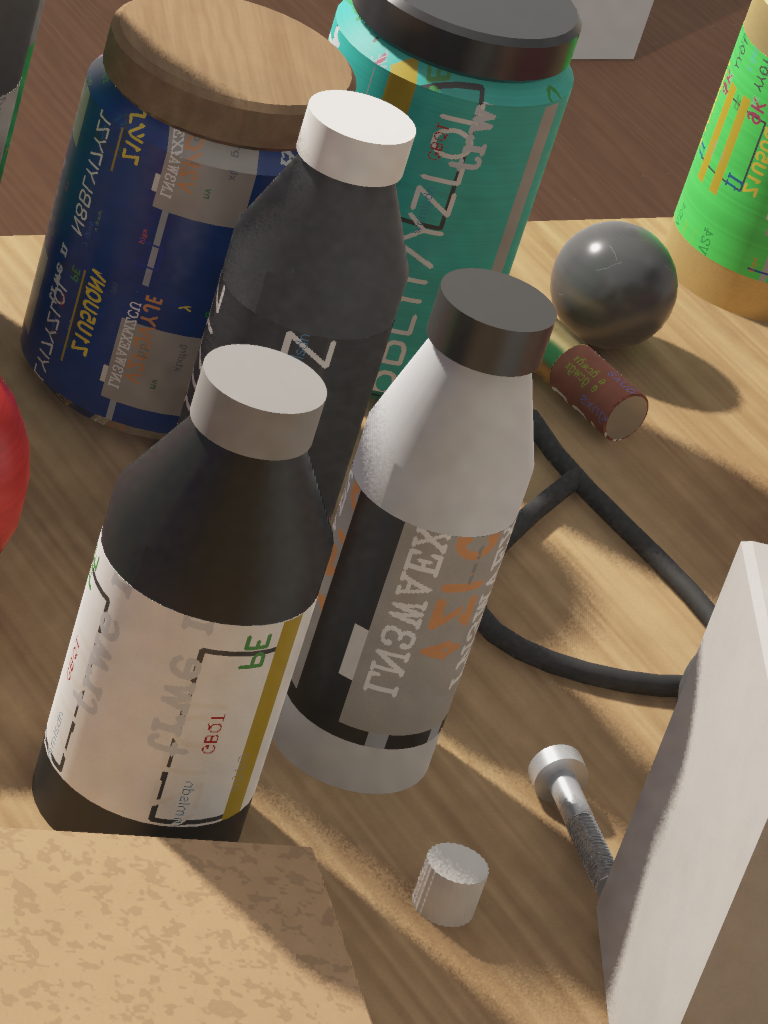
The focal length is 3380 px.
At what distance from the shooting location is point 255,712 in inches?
32.20

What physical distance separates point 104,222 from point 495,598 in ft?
0.516

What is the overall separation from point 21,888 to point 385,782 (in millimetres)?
137

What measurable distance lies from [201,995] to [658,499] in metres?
0.342

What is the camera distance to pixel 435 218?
1.027 metres

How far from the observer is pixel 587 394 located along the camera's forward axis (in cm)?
108.3

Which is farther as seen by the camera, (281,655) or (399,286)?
(399,286)

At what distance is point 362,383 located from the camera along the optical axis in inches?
36.84

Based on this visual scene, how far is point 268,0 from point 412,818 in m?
2.845

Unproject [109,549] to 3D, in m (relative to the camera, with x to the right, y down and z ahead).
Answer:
(-0.065, 0.009, 0.804)

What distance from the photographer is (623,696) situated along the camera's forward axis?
96.2cm

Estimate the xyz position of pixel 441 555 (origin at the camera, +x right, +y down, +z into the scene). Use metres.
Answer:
(0.014, 0.011, 0.848)

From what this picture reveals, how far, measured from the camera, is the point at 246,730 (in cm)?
82.0

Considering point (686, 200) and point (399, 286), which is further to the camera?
point (686, 200)

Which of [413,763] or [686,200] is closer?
[413,763]

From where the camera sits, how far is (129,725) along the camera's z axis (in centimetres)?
81.3

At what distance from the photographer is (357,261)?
911 millimetres
